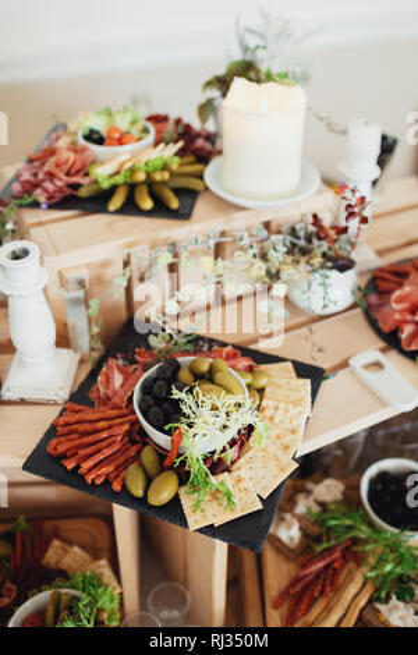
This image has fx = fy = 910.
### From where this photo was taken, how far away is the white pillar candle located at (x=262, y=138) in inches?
46.3 inches

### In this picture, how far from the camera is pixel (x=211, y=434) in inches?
39.7 inches

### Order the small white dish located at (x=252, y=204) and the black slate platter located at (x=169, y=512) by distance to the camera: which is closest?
The black slate platter

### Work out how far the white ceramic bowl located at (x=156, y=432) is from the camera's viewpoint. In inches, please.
40.4 inches

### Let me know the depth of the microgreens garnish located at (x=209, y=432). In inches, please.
39.6 inches

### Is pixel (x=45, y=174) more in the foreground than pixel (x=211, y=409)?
No

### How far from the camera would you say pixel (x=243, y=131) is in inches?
46.4 inches

